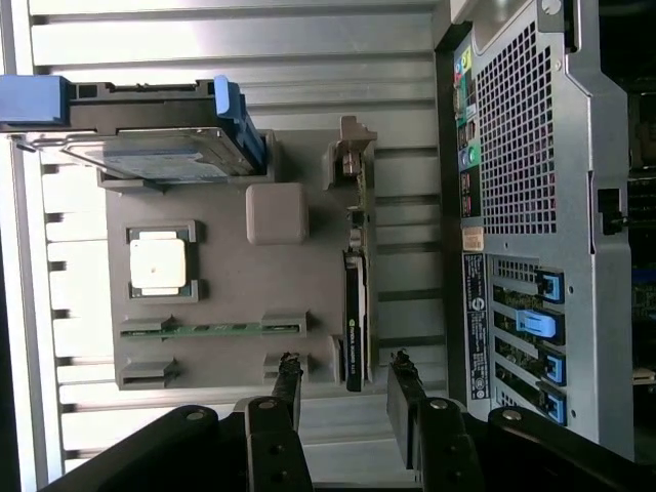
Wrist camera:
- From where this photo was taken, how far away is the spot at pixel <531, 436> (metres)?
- 0.089 m
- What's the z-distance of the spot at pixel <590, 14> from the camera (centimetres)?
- 18.4 cm
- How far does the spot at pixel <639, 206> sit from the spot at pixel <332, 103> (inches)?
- 10.3 in
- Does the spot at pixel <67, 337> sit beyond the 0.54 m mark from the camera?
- no
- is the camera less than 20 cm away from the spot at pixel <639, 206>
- no
